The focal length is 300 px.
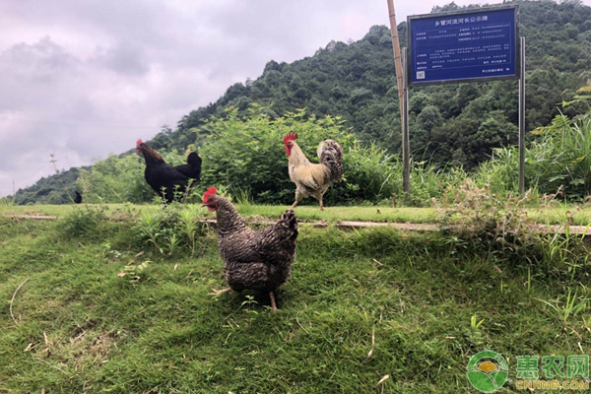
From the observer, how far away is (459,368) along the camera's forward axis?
1862 millimetres

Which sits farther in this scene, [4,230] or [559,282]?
[4,230]

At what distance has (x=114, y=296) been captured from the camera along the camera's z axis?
2.84 m

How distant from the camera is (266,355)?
2104 mm

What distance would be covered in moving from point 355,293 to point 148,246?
8.03 feet

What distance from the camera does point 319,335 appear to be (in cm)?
214

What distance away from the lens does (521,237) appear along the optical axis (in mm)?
2463

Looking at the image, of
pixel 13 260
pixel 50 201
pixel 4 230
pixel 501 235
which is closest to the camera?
pixel 501 235

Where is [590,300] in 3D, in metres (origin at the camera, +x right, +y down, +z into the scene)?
(2.13, 0.75, 2.14)

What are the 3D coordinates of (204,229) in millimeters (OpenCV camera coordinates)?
(-1083, 381, 3535)

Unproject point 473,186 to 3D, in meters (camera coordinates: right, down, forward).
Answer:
(1.66, -0.10, 2.77)

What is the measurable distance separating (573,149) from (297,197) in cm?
472

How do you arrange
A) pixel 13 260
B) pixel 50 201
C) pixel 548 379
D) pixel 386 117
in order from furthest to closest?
pixel 386 117 → pixel 50 201 → pixel 13 260 → pixel 548 379

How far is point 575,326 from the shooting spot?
2004 mm

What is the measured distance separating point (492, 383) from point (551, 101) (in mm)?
9128

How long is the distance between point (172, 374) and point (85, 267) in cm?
198

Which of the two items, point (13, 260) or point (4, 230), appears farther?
point (4, 230)

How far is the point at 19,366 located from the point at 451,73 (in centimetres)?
615

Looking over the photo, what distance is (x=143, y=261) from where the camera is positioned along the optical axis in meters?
3.29

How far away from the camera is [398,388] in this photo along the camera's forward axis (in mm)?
1788

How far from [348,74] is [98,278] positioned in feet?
47.0

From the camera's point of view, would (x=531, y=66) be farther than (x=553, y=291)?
Yes

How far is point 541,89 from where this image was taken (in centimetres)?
829
